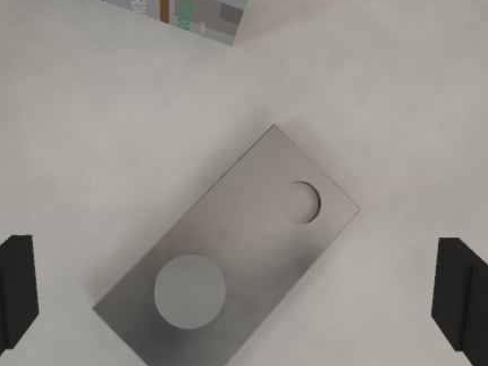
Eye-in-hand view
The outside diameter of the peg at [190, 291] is 2.3 cm.
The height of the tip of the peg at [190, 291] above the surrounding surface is 1.0 cm.
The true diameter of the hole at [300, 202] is 1.6 cm.
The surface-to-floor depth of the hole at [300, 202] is 0.4 cm.
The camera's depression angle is 79°.
